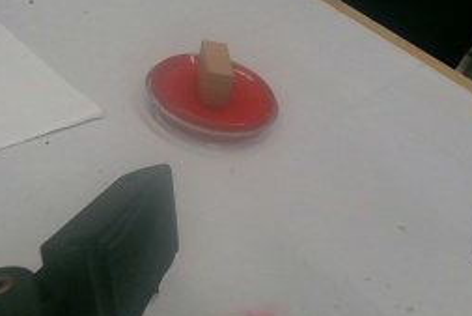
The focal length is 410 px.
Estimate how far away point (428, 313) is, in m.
0.198
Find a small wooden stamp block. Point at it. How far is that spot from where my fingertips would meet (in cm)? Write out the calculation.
Where the fingertips would meet: at (328, 199), depth: about 11.2 cm
Small wooden stamp block: at (215, 73), depth: about 21.7 cm
Ahead = object depth - fingertip depth = 21.7 - 11.2 = 10.5 cm
Right of the fingertips: about -5.2 cm
Down from the fingertips: about -6.1 cm
Total distance = sqrt(ahead^2 + right^2 + down^2) = sqrt(10.5^2 + (-5.2)^2 + (-6.1)^2) = 13.2 cm
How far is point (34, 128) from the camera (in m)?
0.196
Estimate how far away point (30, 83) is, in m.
0.218
